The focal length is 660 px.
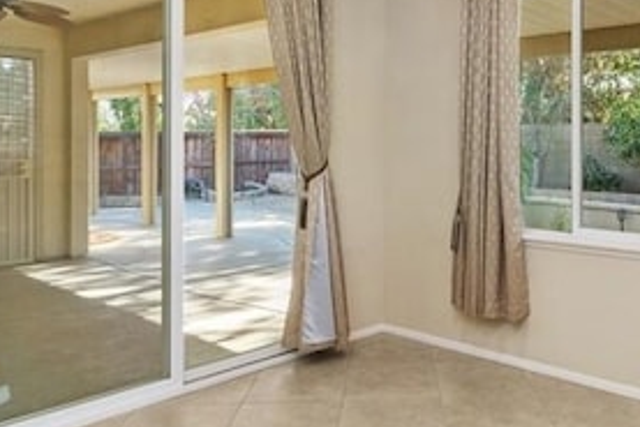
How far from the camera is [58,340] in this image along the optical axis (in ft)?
11.3

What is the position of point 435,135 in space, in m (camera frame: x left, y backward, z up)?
(-0.76, -4.13, 0.51)

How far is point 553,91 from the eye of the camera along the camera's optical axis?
3576mm

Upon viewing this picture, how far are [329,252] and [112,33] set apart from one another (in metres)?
1.65

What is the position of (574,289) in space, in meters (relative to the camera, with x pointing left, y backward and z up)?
(-1.39, -3.44, -0.42)

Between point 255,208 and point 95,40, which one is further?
point 255,208

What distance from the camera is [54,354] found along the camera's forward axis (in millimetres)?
3432

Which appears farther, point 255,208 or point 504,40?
point 255,208

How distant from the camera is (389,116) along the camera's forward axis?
4439 millimetres

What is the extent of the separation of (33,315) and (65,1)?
4.72 feet

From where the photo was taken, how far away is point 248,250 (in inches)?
204

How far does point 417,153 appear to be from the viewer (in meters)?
4.26

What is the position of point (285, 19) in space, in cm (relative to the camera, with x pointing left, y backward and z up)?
(17, -378, 112)

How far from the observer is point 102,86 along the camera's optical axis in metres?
3.48

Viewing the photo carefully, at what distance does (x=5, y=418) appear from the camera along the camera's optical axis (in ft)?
10.7

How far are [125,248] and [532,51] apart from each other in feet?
8.04

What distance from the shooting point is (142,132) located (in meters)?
3.61

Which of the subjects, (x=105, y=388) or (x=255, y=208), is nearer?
(x=105, y=388)

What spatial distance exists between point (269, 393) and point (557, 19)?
258cm

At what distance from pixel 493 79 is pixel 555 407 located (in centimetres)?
176

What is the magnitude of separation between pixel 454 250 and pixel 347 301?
80cm
